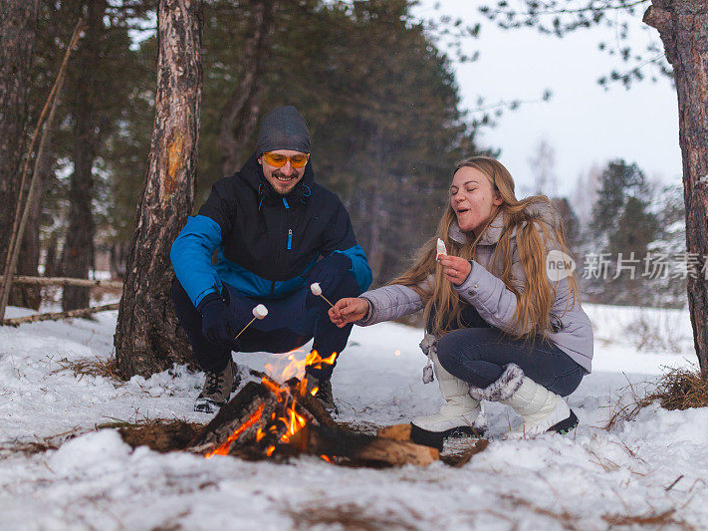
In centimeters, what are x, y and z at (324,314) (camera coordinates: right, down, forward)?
(-19, 30, 331)

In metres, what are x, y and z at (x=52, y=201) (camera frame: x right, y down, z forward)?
(-7.20, -1.52, 12.85)

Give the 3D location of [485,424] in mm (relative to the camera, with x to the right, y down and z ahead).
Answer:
(710, 859, 2841)

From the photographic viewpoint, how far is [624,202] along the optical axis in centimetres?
2117

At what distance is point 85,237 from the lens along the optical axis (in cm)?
799

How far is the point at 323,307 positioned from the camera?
3.31 metres

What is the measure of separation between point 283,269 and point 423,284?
99cm

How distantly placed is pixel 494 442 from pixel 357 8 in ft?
27.6

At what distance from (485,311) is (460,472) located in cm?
82

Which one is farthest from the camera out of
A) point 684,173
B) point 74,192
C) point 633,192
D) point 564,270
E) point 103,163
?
point 633,192

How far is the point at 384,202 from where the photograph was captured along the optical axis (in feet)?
55.6

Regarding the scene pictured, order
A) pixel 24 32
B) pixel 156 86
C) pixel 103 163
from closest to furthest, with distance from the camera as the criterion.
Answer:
pixel 156 86 < pixel 24 32 < pixel 103 163

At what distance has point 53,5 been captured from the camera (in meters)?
7.64

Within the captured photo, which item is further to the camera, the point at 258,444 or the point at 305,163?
the point at 305,163

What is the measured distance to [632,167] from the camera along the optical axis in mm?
21381

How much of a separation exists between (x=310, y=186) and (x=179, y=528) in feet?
8.22

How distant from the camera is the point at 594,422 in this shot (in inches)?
125

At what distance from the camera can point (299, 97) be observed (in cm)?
1292

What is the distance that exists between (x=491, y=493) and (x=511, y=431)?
106 cm

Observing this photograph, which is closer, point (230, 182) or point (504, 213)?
point (504, 213)

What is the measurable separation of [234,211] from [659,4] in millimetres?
3174

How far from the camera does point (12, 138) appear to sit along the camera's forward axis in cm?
527
